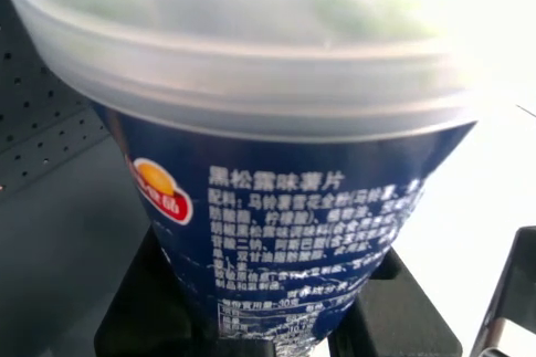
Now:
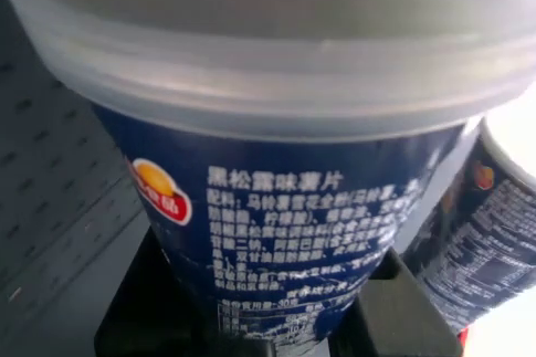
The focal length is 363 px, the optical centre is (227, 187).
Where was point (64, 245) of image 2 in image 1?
[37, 145]
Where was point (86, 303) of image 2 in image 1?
[47, 196]
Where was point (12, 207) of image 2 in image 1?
[3, 97]
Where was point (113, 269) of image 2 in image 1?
[73, 176]
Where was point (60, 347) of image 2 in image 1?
[19, 224]
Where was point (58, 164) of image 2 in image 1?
[44, 73]
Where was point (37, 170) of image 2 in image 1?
[27, 73]
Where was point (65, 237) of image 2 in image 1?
[39, 138]
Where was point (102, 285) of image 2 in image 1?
[62, 186]
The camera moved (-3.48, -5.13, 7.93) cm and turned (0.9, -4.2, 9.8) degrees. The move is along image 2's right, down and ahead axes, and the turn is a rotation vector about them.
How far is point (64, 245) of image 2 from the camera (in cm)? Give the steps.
Match in image 1: (37, 145)
Lens distortion: small
With the camera's turn undone = (37, 145) rotated by (-0.9, 4.2, -9.8) degrees = (66, 182)
Shift in y = 182 - 245 = -63 px
Pixels from centre = 182 - 187 = -5 px
Depth = (focal length * move down - pixels from centre * move ahead) / shift = (363 * (-5.13) - (-5) * 7.93) / (-63) = (-1862.19 - (-39.65)) / (-63) = -1822.54 / (-63) = 28.9 cm
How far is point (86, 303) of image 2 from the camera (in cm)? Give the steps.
Match in image 1: (47, 196)
Lens distortion: small
With the camera's turn undone = (47, 196) rotated by (-0.9, 4.2, -9.8) degrees = (83, 229)
Shift in y = 229 - 303 = -74 px
Pixels from centre = 229 - 187 = 42 px
Depth = (focal length * move down - pixels from centre * move ahead) / shift = (363 * (-5.13) - 42 * 7.93) / (-74) = (-1862.19 - 333.06) / (-74) = -2195.25 / (-74) = 29.7 cm
